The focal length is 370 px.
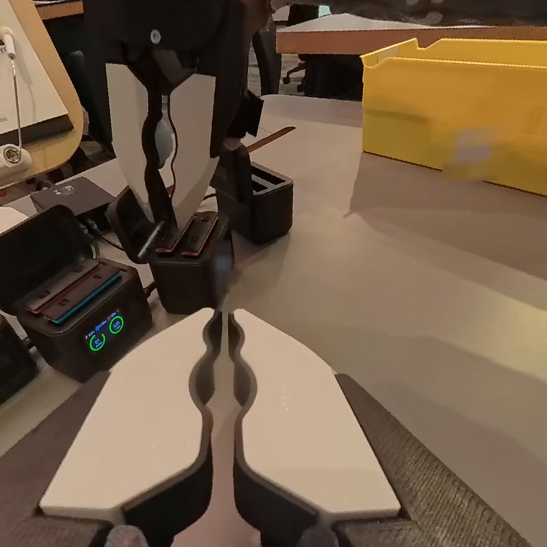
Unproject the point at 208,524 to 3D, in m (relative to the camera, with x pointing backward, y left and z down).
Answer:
(-0.157, 0.032, 0.124)

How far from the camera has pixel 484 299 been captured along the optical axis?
0.293m

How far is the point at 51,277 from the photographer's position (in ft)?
0.806

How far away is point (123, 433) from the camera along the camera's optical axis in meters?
0.068

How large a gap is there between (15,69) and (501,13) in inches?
12.74

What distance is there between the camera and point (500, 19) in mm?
253

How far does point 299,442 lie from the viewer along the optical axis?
0.236 feet

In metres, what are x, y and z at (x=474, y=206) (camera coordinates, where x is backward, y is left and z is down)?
(-0.407, -0.191, -0.055)

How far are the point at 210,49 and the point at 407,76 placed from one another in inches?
11.94

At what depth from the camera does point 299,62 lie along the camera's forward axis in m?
4.539

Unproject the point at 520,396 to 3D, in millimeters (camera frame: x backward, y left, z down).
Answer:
(-221, -140, 75)

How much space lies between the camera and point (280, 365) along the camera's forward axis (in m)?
0.096

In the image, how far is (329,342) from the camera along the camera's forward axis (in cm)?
25.9

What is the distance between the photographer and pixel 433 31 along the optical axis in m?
0.634
